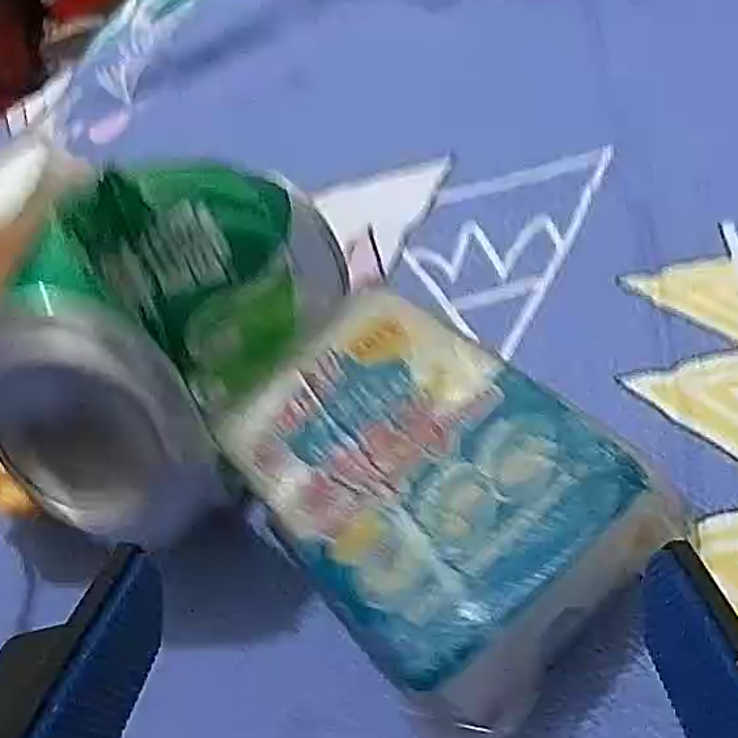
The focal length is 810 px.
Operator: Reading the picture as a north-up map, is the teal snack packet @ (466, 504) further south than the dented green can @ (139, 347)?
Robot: Yes
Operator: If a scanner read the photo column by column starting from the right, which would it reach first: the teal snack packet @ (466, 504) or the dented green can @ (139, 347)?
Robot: The teal snack packet
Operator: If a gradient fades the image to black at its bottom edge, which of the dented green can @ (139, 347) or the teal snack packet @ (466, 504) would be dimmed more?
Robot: The teal snack packet
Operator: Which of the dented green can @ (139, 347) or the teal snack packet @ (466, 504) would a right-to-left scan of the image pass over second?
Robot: The dented green can
